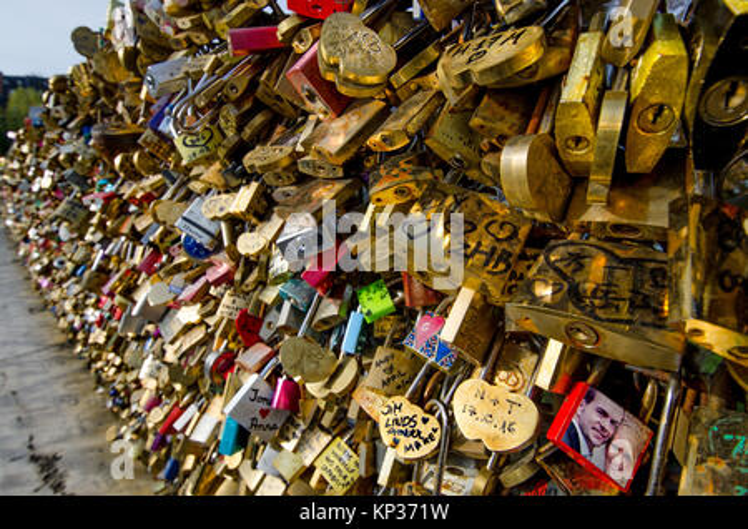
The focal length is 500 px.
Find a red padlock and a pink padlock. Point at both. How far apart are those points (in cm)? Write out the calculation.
Red padlock: pixel (316, 87), depth ≈ 28.8 cm
Pink padlock: pixel (253, 40), depth ≈ 33.5 cm
Gap in the image plane ≈ 6.7 cm
Depth gap = 33.5 - 28.8 = 4.7 cm
Distance = sqrt(gap in the image plane^2 + depth gap^2) = sqrt(6.7^2 + 4.7^2) = 8.2 cm
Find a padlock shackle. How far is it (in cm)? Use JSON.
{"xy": [664, 436], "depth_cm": 19.3}
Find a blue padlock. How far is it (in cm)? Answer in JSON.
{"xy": [353, 333], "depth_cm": 32.1}
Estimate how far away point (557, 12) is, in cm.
19.9
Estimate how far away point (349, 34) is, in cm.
24.7
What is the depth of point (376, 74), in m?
0.241
